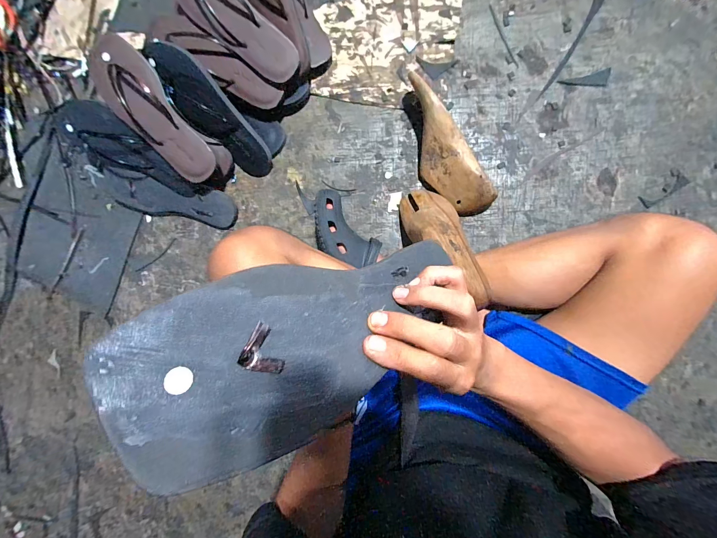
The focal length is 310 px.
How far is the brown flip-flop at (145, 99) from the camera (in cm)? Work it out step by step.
Endpoints: (94, 45), (207, 179)
Real size ~ 29.2 cm
Size in pixels = sqrt((207 - 94)**2 + (179 - 45)**2) = 175 px
Distance = focal length * real size / size in pixels = 310 * 29.2 / 175 = 51.7 cm
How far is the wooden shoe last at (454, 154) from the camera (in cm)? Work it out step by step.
Endpoints: (408, 73), (488, 208)
Real size ~ 26.4 cm
Size in pixels = sqrt((488 - 408)**2 + (208 - 73)**2) = 157 px
Distance = focal length * real size / size in pixels = 310 * 26.4 / 157 = 52.1 cm
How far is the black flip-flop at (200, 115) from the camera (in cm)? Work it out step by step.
Endpoints: (150, 41), (262, 177)
Real size ~ 31.0 cm
Size in pixels = sqrt((262 - 150)**2 + (177 - 41)**2) = 176 px
Distance = focal length * real size / size in pixels = 310 * 31.0 / 176 = 54.6 cm
